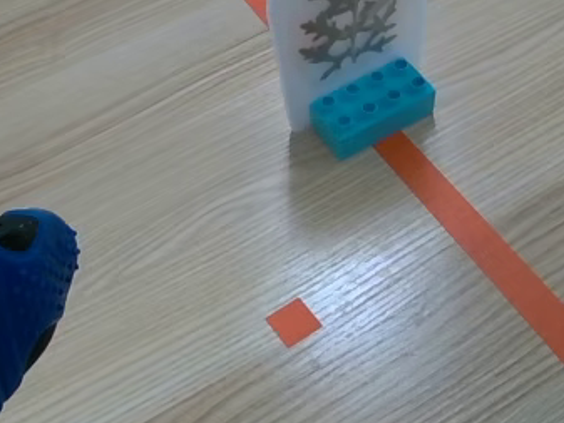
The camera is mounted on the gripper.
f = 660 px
Input: Find the distance between the spot at pixel (218,84) and the camera. [metres]
Output: 0.417 metres
Input: As seen in the photo, which lies farther from the camera: the spot at pixel (298,382) or the spot at pixel (22,360)?
Output: The spot at pixel (298,382)
Input: nearer the camera? the spot at pixel (352,186) or the spot at pixel (37,405)
Output: The spot at pixel (37,405)
Input: What's the 3D distance the spot at pixel (37,405) to the spot at pixel (352,186)? [metres]
Output: 0.194 metres
